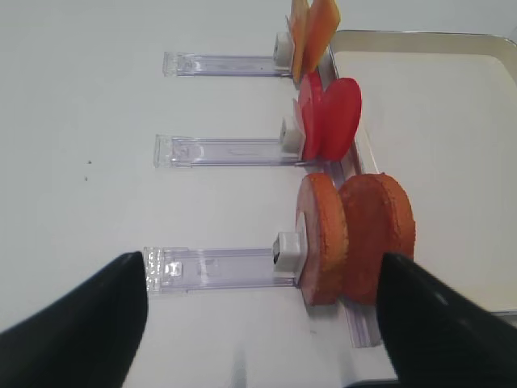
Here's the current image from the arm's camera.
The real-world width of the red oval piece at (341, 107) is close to 3.2cm.
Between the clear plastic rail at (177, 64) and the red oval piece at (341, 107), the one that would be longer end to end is the clear plastic rail.
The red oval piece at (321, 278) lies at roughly 25.6cm from the camera.
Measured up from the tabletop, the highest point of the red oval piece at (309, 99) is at 8.0cm.
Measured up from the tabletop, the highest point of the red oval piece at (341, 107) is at 8.4cm.
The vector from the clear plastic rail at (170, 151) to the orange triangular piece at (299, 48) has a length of 18.4cm.
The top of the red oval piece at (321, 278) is 9.8cm above the tabletop.
